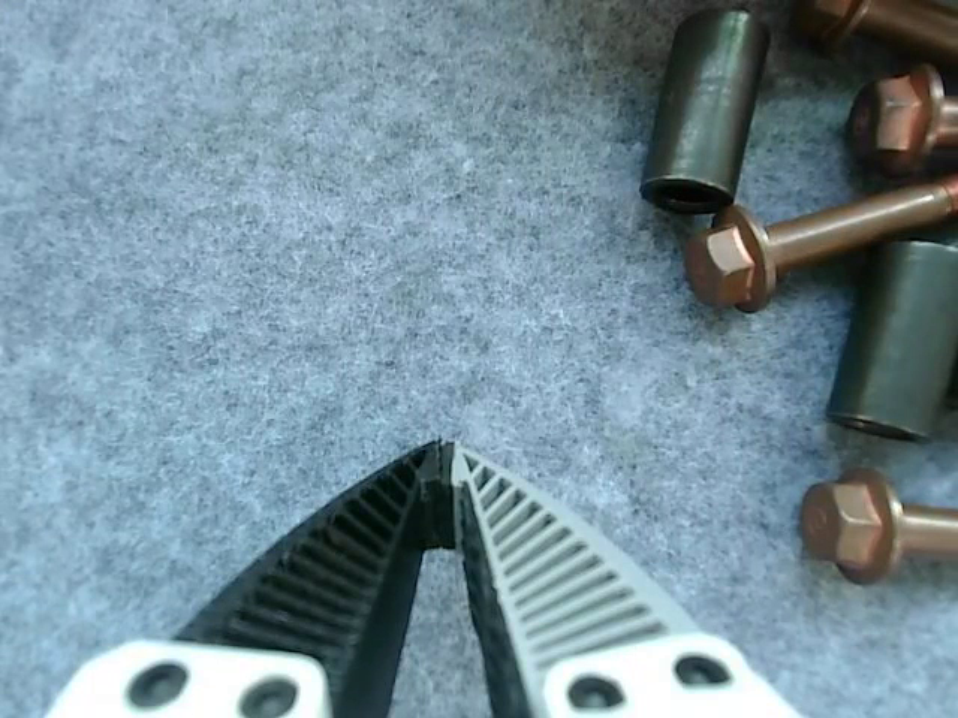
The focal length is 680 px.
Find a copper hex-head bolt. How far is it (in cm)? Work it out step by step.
Position in the image: (903, 118)
Opposite edges: (888, 78), (920, 168)
Span in pixels = √((920 − 888)² + (168 − 78)²) = 96 px
Actual span ≈ 1.6 cm
Depth = focal length × actual span / span in pixels = 680 × 1.6 / 96 = 11.3 cm
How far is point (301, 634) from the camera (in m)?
0.078
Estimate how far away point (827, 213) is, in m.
0.117
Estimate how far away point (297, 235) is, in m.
0.128
